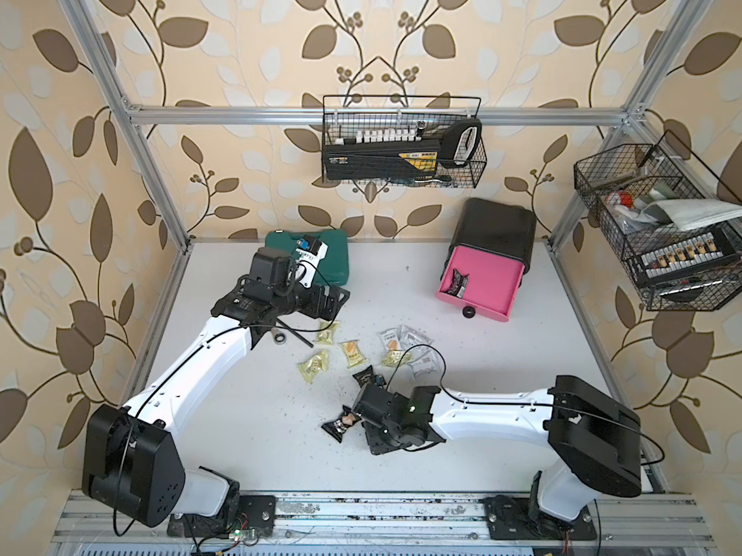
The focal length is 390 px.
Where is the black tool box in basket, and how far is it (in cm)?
(370, 154), 83.4 cm
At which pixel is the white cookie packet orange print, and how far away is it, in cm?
(390, 337), 99.3 cm
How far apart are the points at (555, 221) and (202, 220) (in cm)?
108.2
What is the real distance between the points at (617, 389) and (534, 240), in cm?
41.9
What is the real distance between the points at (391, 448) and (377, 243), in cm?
66.3
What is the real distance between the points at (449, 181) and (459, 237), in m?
0.17
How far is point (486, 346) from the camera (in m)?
1.00
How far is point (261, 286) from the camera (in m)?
0.62
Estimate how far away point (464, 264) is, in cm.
98.6
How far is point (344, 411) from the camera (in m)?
0.87
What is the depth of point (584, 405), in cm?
46.8
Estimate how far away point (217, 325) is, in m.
0.56
